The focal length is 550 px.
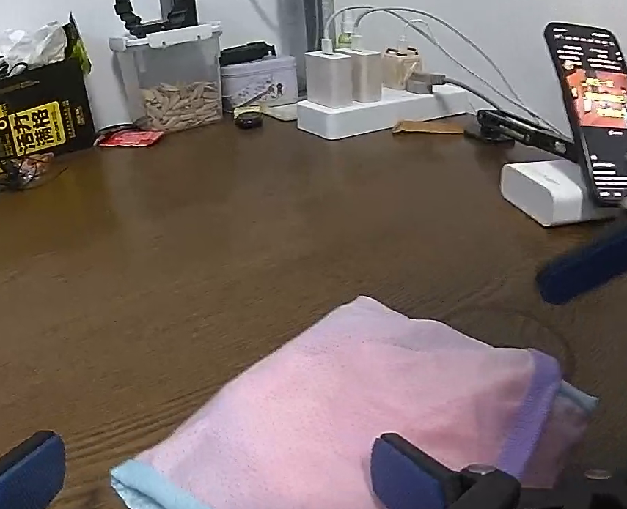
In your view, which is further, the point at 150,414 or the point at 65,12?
the point at 65,12

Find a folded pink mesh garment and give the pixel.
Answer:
(359, 431)

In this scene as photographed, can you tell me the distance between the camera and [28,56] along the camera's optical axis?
20.20 inches

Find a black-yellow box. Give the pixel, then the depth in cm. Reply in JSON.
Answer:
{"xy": [7, 124], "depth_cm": 53.2}

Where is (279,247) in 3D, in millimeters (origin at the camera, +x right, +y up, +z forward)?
(-23, 5, 365)

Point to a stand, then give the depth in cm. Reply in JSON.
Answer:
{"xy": [549, 192], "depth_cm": 37.9}

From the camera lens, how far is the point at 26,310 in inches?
11.99

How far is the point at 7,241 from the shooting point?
0.39 metres

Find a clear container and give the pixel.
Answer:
[176, 80]

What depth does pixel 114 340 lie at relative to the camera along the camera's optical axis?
0.912 feet

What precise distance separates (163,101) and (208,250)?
0.32 meters

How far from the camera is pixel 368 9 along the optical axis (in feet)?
2.60

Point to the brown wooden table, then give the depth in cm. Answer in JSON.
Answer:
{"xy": [132, 277], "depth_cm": 33.5}

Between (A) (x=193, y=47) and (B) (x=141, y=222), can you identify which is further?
(A) (x=193, y=47)

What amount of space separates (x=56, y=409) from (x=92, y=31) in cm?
54.7

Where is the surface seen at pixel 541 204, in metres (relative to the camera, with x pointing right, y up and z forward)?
(0.174, 0.040, 0.389)

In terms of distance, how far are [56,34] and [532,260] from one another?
0.52m

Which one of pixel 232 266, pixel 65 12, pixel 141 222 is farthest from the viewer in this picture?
pixel 65 12

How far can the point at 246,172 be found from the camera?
1.617 feet

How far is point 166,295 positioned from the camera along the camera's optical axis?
0.32 meters

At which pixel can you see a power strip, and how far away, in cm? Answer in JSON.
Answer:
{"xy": [381, 109], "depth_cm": 59.2}

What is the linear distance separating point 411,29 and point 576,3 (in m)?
0.49

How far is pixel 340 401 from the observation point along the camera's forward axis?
19.6cm
